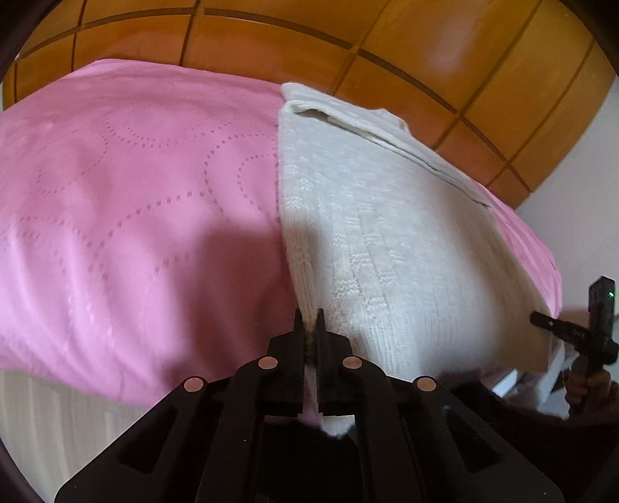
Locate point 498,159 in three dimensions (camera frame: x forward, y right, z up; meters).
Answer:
(0.657, 0.738, 0.386)

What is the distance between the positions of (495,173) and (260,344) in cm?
106.7

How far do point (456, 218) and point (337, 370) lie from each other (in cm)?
29.9

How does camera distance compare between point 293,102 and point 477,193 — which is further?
point 477,193

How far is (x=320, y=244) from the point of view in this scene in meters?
0.161

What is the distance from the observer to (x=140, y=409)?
0.246ft

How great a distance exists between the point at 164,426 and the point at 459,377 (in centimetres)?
19.8

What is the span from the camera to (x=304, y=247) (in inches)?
5.90

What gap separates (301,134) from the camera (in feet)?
0.810

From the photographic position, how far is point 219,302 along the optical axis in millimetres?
123

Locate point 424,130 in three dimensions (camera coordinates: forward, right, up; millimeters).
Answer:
(596, 351, 392)

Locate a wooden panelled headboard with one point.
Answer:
(309,39)

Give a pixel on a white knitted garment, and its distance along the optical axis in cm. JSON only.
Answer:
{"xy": [385, 216], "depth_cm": 21.5}

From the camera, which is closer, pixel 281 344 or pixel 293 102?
pixel 281 344

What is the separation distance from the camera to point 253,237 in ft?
0.516

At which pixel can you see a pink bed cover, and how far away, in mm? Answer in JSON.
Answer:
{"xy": [135, 187], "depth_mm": 141}

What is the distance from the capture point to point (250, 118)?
261mm

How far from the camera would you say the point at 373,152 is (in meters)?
0.296

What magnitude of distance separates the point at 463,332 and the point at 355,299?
11.1cm

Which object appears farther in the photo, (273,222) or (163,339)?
(273,222)
